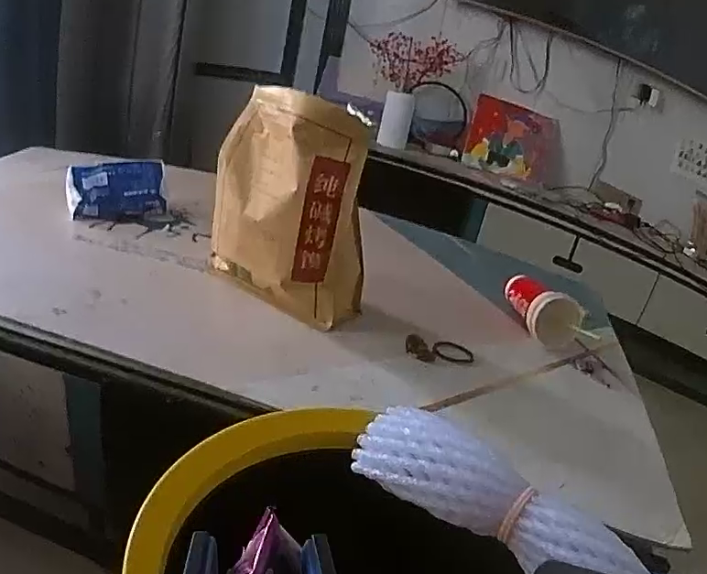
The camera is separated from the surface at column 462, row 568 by 354 mm.
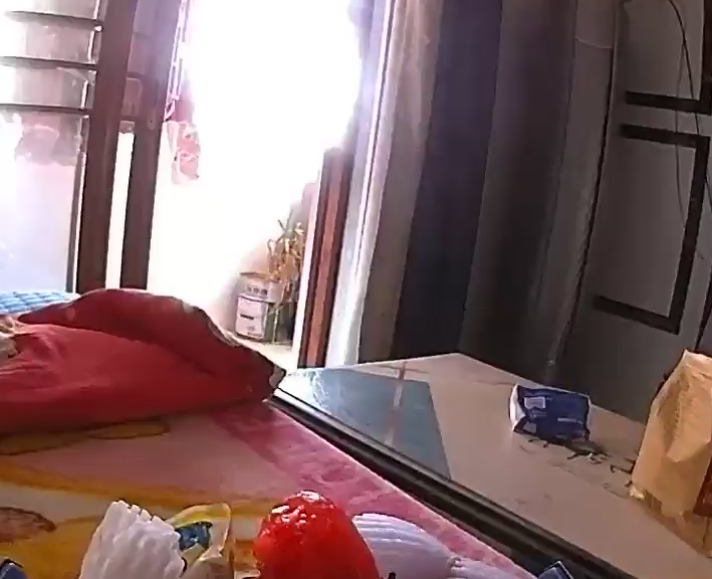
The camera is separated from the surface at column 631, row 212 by 2416 mm.
